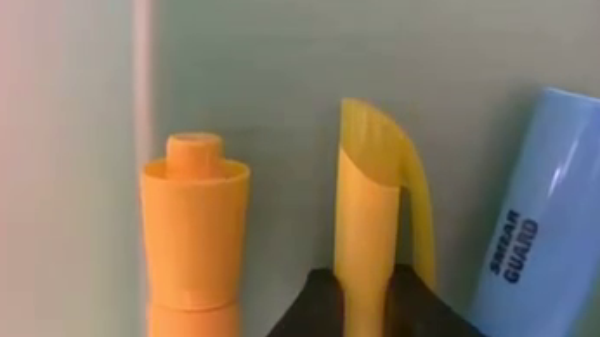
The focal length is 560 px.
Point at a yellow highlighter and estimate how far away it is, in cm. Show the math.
Position in the image: (195, 183)
Edges: (148, 273), (240, 273)
Size in pixels = 240 − 148 = 92 px
True size ≈ 1.5 cm
Distance from the camera = focal length × true size / size in pixels = 560 × 1.5 / 92 = 9.1 cm
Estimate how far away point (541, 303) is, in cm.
8.8
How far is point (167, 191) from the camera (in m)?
0.09
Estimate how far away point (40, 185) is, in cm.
9.6
